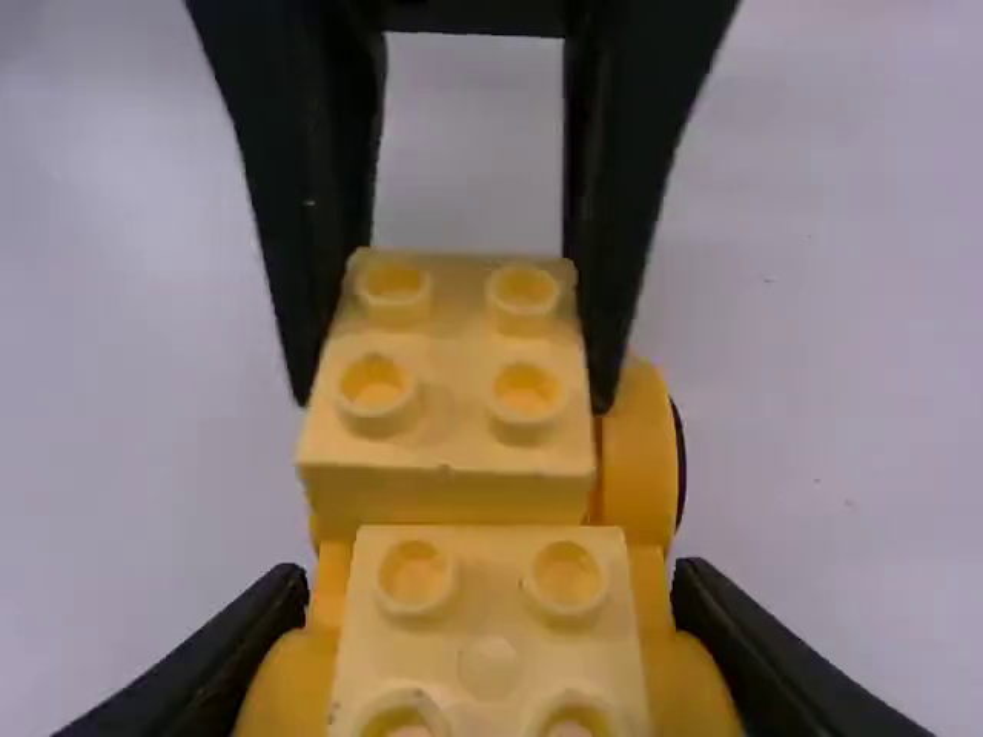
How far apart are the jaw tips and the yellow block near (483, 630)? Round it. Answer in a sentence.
The gap between the jaw tips and the yellow block near (483, 630) is about 3 cm.

